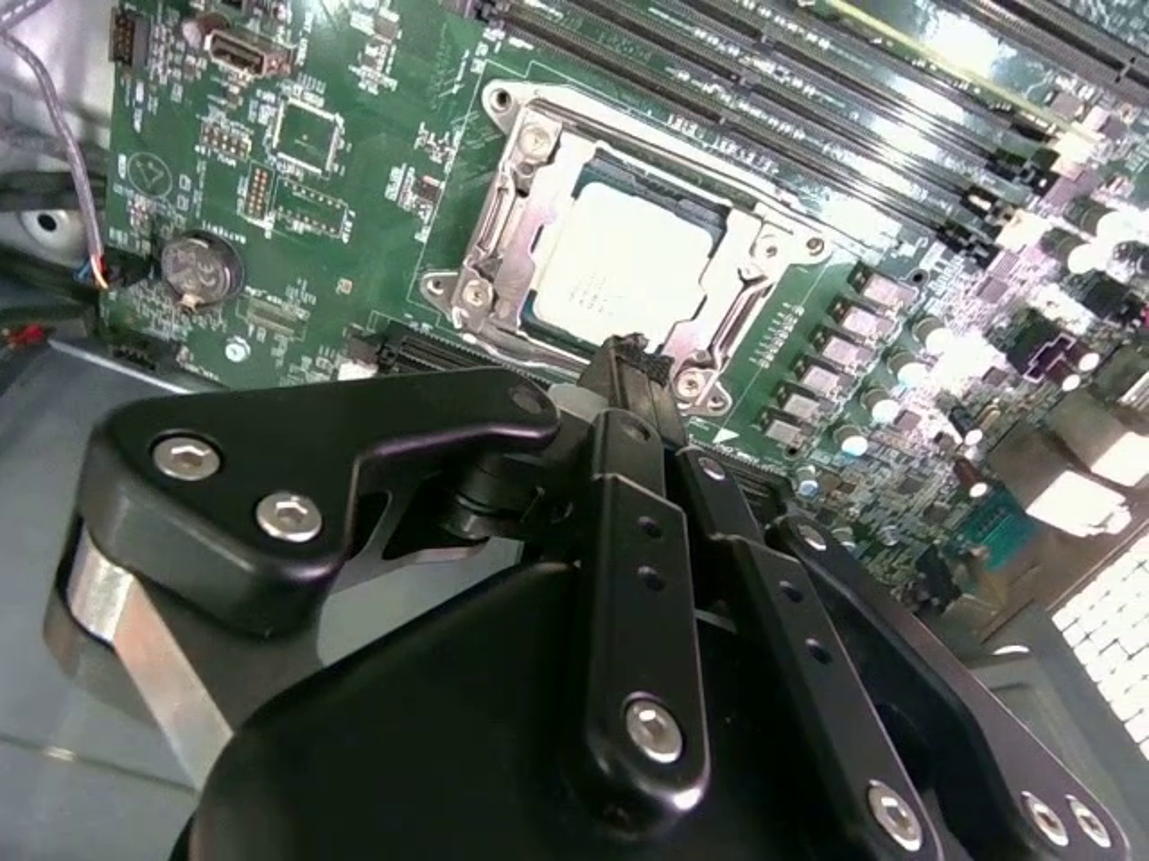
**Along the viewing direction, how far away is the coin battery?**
Close to 20.5 cm.

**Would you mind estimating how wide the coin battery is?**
Looks like 2.3 cm.

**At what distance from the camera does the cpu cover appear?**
About 19.6 cm from the camera.

